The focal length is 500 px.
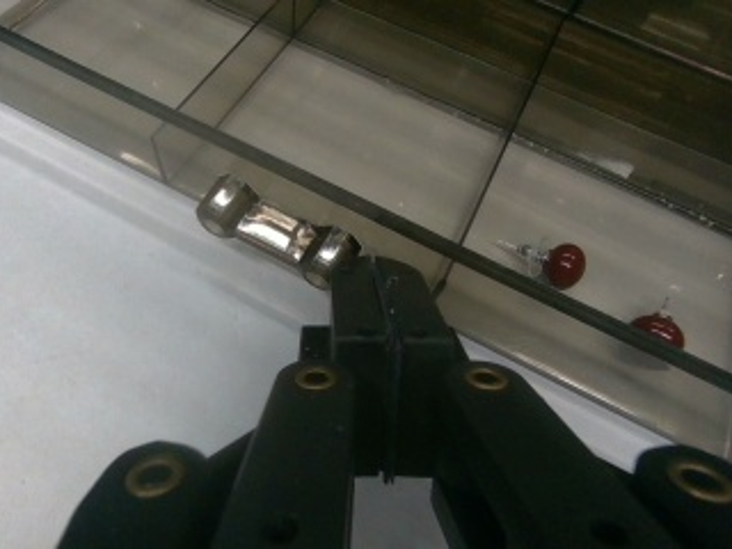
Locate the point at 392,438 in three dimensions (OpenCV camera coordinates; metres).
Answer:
(0.004, 0.023, 0.070)

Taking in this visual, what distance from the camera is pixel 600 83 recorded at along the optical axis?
0.166m

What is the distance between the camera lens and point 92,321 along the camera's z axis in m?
0.105

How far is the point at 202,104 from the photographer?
134 millimetres

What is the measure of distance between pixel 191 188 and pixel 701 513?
107 mm

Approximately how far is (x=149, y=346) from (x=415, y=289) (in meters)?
0.061

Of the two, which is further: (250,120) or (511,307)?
(250,120)

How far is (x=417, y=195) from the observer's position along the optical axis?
5.34 inches

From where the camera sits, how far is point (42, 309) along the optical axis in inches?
4.09

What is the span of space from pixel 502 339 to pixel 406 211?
48 mm

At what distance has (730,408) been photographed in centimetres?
8.0

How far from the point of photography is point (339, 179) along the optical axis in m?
0.134

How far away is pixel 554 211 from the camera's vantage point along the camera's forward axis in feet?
0.461

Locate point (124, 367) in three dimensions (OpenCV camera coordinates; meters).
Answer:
(-0.051, 0.020, 0.102)

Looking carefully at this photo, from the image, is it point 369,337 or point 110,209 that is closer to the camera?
point 369,337

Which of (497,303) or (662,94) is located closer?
(497,303)

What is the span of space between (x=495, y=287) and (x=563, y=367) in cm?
2.4

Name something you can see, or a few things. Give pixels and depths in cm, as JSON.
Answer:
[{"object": "drawer", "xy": [181, 122], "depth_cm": 8.8}, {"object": "shiny metal handle", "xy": [273, 229], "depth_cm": 9.4}]
